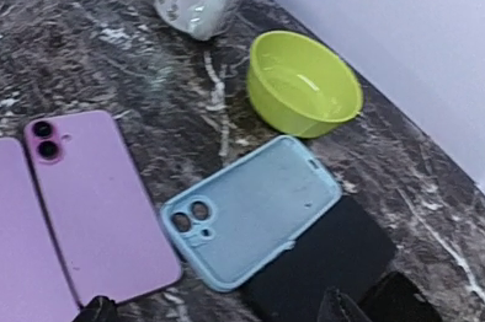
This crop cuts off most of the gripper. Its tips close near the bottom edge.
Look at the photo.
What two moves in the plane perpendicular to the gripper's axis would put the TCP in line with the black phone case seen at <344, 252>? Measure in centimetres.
You'd move 9.7 centimeters right and 15.2 centimeters down.

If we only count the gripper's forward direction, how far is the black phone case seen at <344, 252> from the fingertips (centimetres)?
16.5 centimeters.

